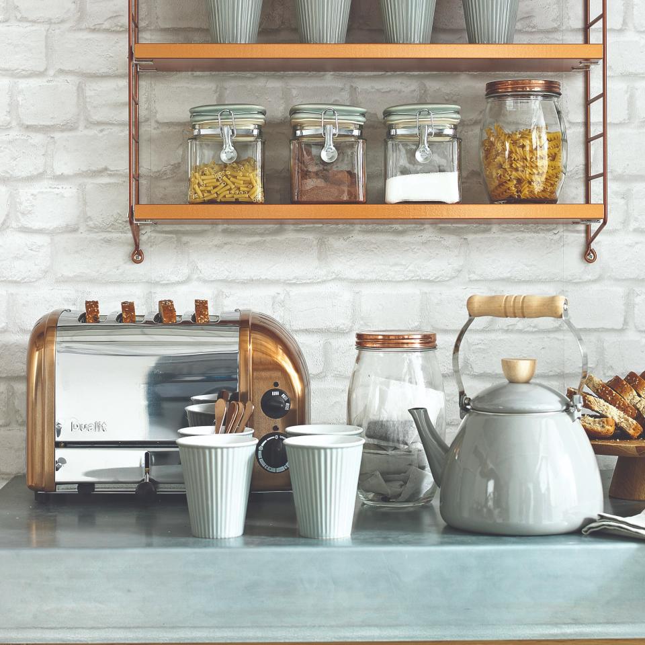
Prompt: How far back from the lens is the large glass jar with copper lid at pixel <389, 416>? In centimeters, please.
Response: 145 centimeters.

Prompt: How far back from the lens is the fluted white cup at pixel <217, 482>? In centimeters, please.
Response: 132 centimeters.

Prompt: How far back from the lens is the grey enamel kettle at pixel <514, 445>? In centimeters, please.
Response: 131 centimeters.

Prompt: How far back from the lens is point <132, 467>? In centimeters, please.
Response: 146 centimeters.

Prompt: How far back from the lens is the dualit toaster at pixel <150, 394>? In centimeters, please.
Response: 146 centimeters.

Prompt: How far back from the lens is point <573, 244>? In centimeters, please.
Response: 175 centimeters.

